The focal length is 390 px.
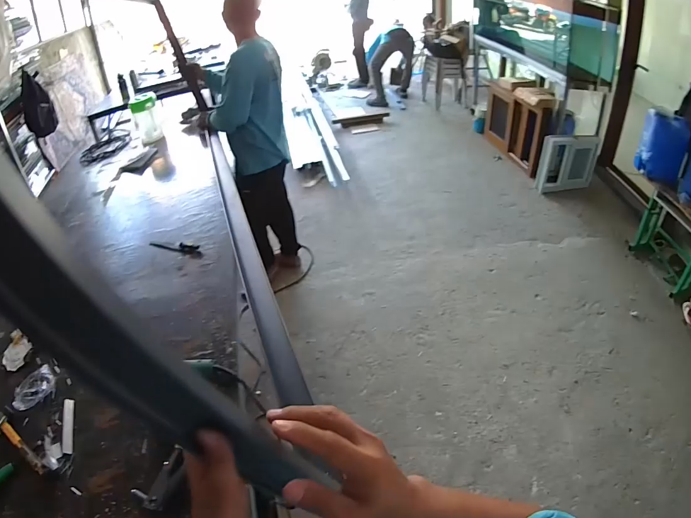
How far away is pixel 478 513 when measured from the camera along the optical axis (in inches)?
11.64

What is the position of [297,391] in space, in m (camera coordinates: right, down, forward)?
(-0.075, 0.209, 0.589)

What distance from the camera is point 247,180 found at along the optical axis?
5.480 ft

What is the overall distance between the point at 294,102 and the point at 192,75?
268.6 cm

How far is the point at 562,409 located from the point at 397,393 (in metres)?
0.772

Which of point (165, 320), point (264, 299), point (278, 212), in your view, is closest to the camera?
point (264, 299)

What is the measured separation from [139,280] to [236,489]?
101.2cm

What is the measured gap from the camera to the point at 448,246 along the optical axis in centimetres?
225.1

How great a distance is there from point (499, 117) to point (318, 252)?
2027 mm

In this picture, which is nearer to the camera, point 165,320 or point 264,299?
point 264,299

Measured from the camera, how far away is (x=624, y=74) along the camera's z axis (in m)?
2.212

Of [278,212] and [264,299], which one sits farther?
[278,212]

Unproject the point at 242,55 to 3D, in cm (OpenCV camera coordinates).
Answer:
(-38.9, -79.7, 133.1)

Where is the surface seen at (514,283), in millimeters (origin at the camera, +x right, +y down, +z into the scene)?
(941, 130, 2014)

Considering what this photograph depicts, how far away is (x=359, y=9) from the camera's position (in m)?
4.009

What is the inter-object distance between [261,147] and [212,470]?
145.9cm

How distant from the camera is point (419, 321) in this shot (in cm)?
187.2

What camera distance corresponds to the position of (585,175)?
2.575 metres

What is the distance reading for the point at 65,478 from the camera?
578mm

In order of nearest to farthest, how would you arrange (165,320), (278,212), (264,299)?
1. (264,299)
2. (165,320)
3. (278,212)

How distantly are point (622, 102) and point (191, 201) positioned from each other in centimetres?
324.2

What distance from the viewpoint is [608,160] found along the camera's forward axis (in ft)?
9.440
